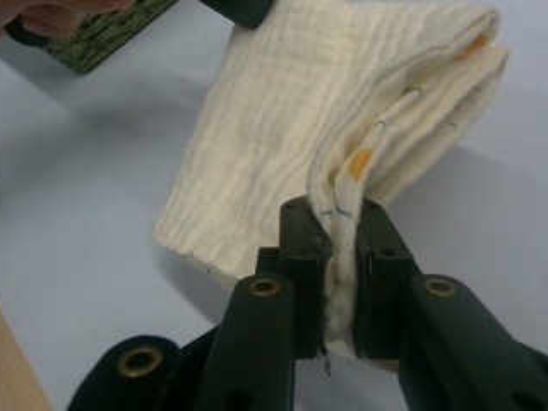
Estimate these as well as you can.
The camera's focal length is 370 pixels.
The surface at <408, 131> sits 10.6 centimeters from the camera.
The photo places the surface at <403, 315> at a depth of 7.1 centimeters.
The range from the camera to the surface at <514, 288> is 15.3 centimeters.
